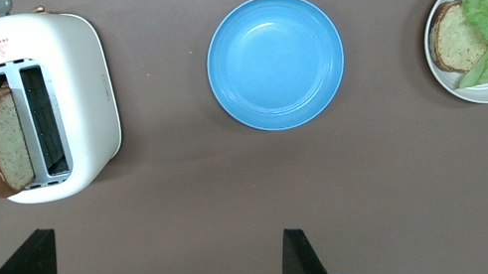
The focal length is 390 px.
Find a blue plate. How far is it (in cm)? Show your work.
Pixel: (274, 61)
Edge pixels: (207, 62), (344, 62)
Apparent size = 344 − 207 = 137 px
True size ≈ 20.1 cm
Depth = focal length × true size / apparent size = 390 × 20.1 / 137 = 57.2 cm
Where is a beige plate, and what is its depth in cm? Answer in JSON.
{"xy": [448, 79], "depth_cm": 57.0}
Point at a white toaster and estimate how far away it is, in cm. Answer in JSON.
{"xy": [62, 59], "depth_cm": 43.5}
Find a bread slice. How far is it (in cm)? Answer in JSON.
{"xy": [455, 37], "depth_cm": 55.4}
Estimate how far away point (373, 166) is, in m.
0.607
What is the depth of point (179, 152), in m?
0.611
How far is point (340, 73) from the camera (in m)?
0.564
